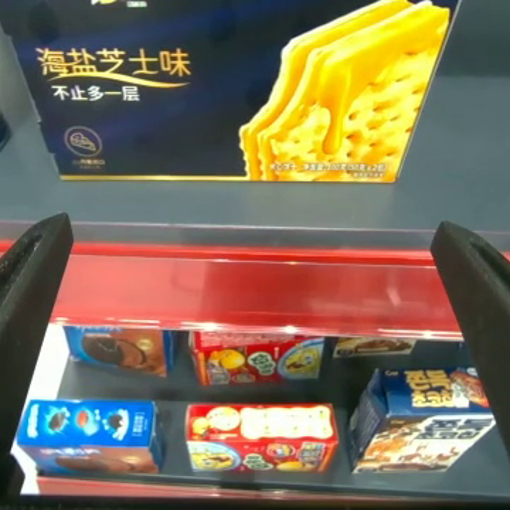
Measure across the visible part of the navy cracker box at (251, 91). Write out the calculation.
True span: about 15.6 cm
Edge pixels: (30, 91), (425, 91)
Apparent span = 425 - 30 = 395 px
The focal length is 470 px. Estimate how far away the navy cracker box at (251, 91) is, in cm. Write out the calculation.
Depth = focal length * true span / apparent span = 470 * 15.6 / 395 = 18.6 cm
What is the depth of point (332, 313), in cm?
20.2
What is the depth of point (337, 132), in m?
0.193
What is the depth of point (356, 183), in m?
0.214
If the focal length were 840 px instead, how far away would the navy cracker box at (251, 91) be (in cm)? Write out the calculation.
Depth = focal length * true span / apparent span = 840 * 15.6 / 395 = 33.2 cm
